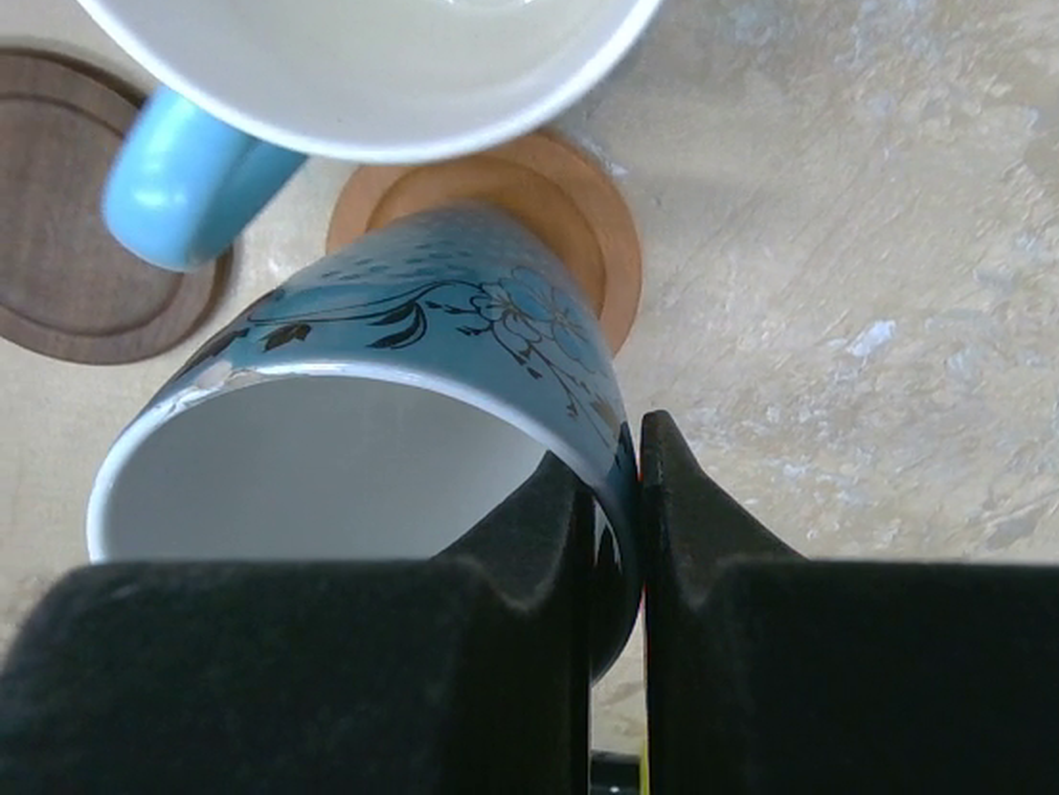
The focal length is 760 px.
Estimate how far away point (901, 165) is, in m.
0.209
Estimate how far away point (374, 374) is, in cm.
9.5
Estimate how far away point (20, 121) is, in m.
0.195
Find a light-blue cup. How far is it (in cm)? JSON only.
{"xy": [376, 403], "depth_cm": 16.5}
